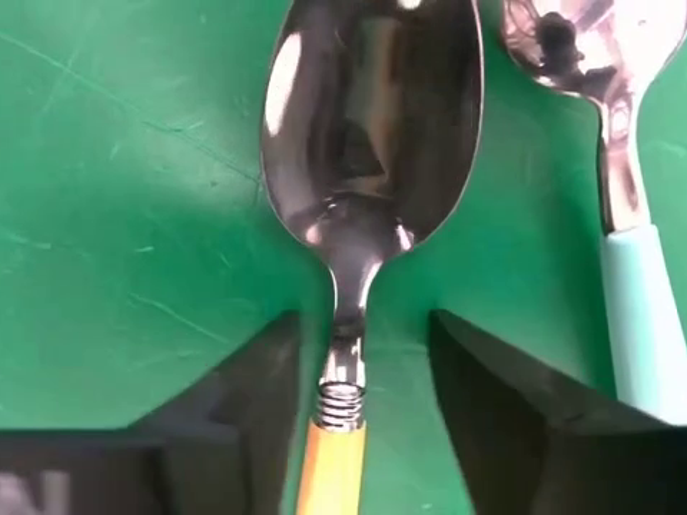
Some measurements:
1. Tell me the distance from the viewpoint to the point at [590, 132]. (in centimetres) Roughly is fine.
10 centimetres.
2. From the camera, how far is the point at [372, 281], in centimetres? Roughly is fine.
Close to 10 centimetres.
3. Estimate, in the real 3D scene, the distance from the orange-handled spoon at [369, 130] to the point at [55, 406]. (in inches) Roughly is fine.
Around 4 inches.
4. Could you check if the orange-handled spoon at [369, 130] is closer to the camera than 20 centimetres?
yes
